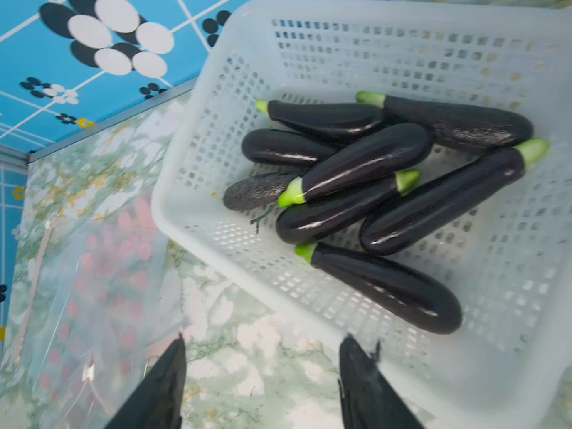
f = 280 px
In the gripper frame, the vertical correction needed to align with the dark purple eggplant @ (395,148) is 0.6 cm up.
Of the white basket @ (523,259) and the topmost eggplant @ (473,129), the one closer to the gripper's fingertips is the white basket.
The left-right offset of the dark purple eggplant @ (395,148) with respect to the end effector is 13.3 cm to the right.
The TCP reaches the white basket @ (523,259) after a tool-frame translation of 20.4 cm to the right, 4.9 cm down and 11.0 cm forward.
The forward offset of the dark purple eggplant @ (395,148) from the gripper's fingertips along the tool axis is 19.9 cm.
